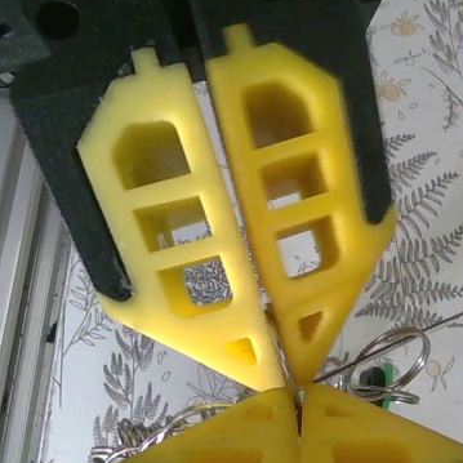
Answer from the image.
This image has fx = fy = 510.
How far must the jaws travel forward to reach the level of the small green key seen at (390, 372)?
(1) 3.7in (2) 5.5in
2
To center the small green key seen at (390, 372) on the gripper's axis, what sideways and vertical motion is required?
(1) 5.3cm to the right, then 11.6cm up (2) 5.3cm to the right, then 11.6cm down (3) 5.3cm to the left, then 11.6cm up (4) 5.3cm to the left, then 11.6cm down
2
